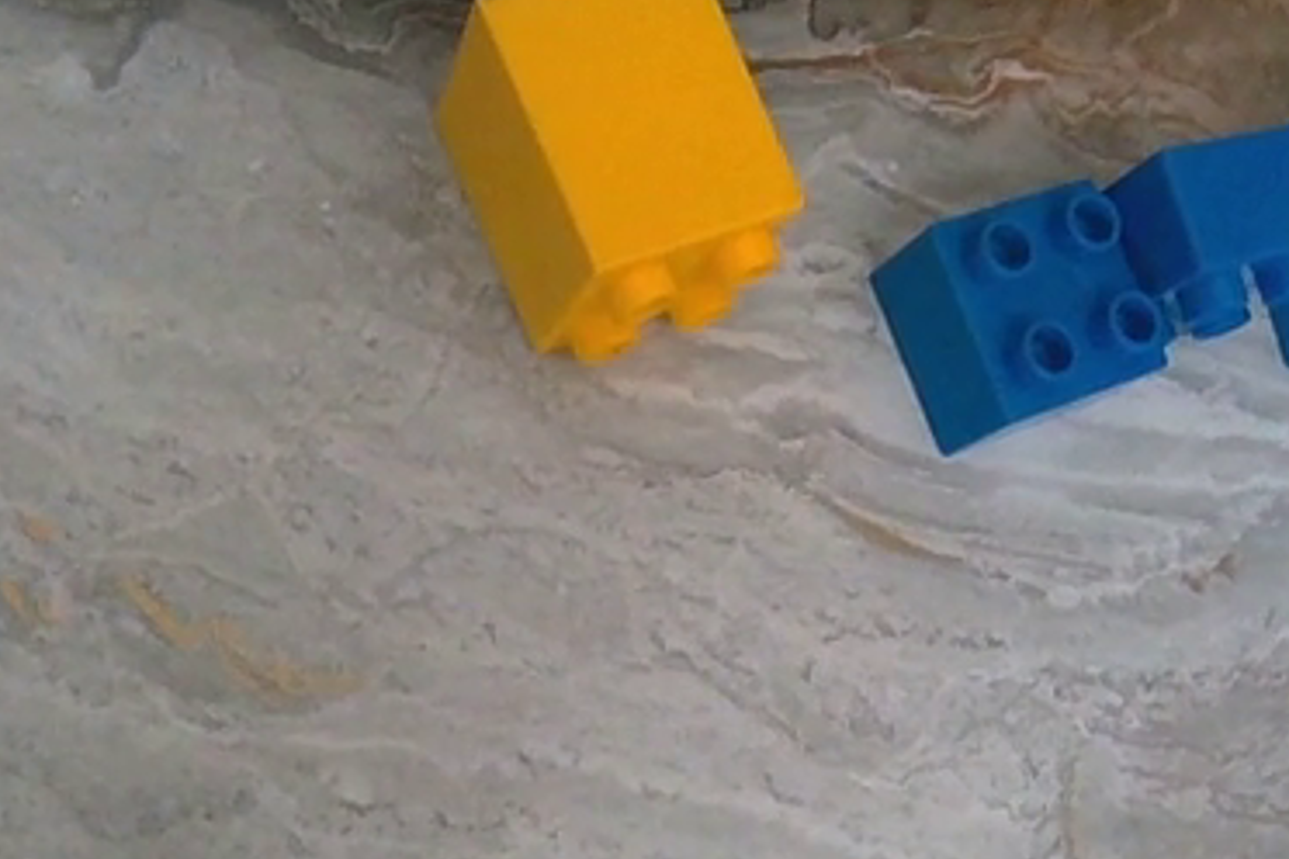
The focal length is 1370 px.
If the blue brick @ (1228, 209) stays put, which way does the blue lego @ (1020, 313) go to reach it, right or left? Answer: right
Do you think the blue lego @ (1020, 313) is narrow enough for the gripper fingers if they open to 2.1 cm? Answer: no
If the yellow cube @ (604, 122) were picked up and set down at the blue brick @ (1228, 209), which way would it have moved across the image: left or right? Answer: right
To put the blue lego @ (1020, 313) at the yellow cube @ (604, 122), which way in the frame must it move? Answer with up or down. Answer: up
